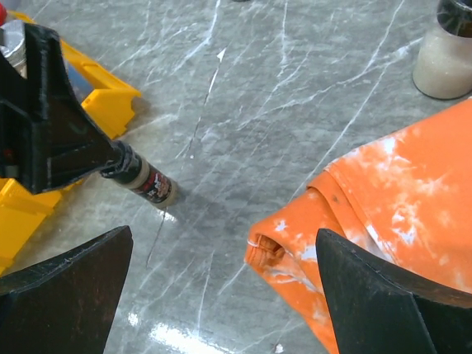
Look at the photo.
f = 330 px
How should I move, left or right, to get my gripper in line with the small bottle located at x=455, y=51?
right

Measure how far the orange cloth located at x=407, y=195 is from the gripper's fingertips.
218 millimeters

